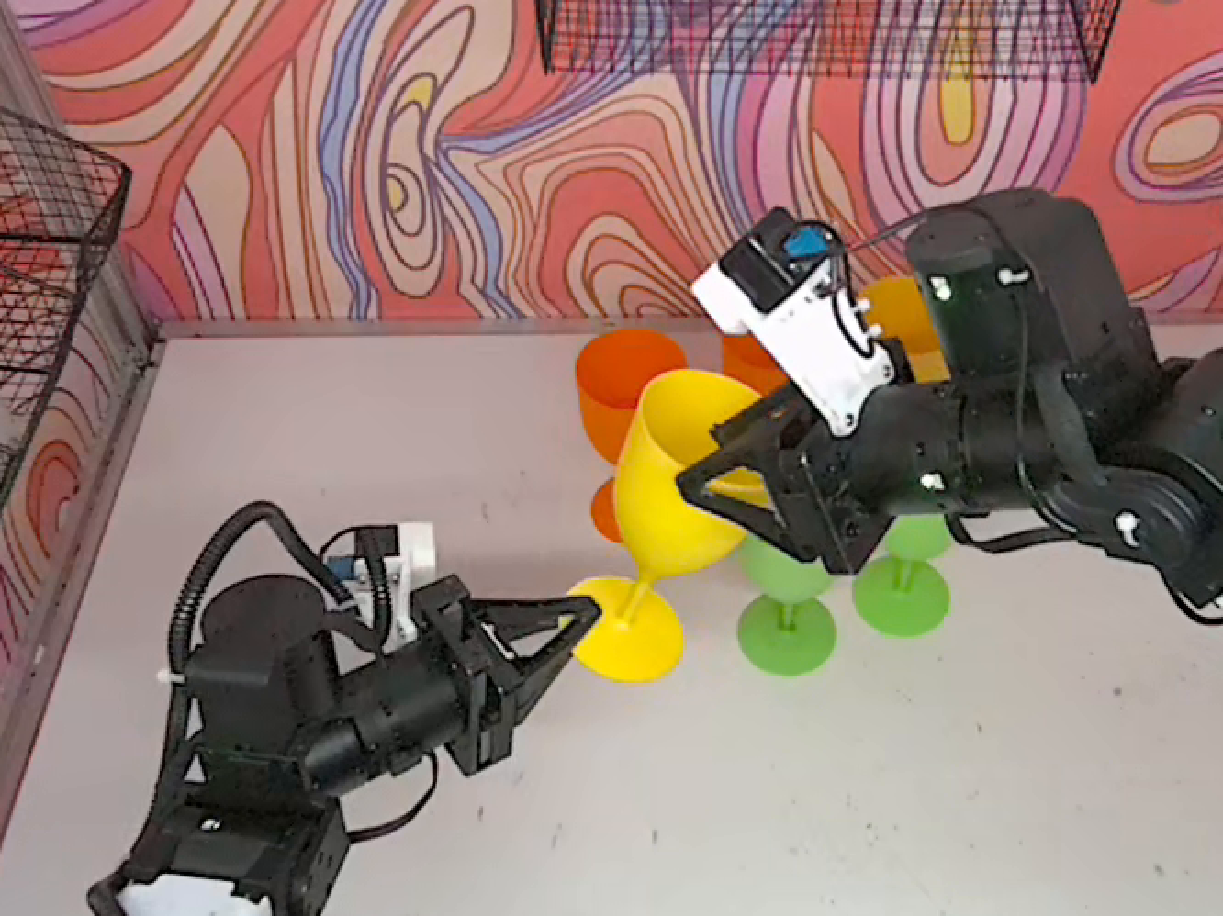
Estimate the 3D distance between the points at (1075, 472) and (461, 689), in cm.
35.6
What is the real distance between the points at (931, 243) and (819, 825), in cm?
53.9
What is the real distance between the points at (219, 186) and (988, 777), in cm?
79.7
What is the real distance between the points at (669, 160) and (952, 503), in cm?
67.4
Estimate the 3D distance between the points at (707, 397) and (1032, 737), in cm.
42.4
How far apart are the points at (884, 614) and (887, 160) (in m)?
0.396
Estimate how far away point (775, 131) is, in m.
1.134
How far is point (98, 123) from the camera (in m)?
1.108
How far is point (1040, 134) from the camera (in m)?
1.142
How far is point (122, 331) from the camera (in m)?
1.235
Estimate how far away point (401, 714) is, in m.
0.688
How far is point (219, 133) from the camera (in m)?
1.116
